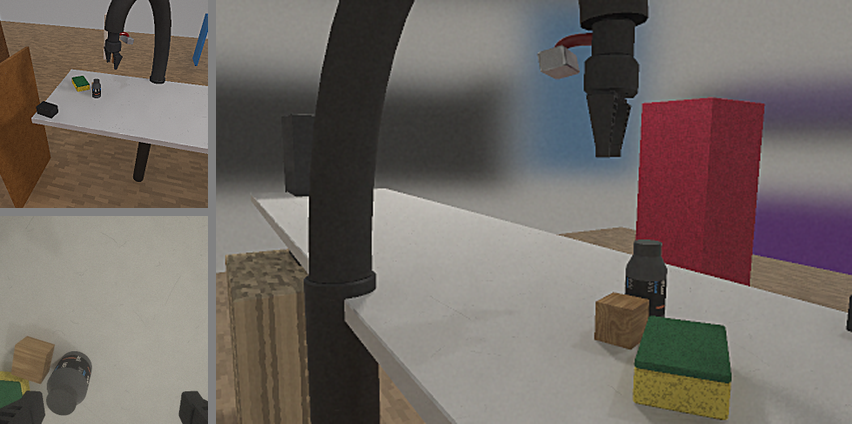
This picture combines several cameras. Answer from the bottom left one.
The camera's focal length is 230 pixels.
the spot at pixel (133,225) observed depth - 26.2 cm
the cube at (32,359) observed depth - 25.8 cm
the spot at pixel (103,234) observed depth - 26.6 cm
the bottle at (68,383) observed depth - 22.0 cm
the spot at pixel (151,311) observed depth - 28.1 cm
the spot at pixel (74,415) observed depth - 31.5 cm
